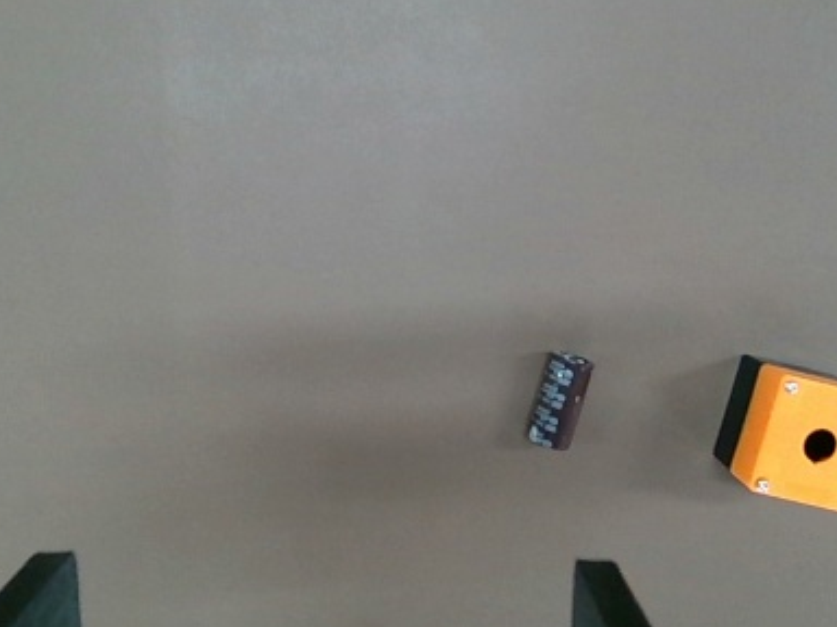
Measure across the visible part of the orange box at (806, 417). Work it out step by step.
Physical span ≈ 8.1 cm
Edge pixels: (783, 498), (819, 372)
Span in pixels = sqrt((819 - 783)^2 + (498 - 372)^2) = 131 px
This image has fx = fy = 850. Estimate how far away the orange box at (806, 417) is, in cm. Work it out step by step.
Depth = focal length * physical span / span in pixels = 850 * 8.1 / 131 = 52.6 cm
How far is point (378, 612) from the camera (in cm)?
60.2
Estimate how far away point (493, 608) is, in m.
0.600
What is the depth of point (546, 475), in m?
0.587
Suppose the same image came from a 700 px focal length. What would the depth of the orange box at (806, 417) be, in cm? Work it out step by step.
Depth = focal length * physical span / span in pixels = 700 * 8.1 / 131 = 43.3 cm
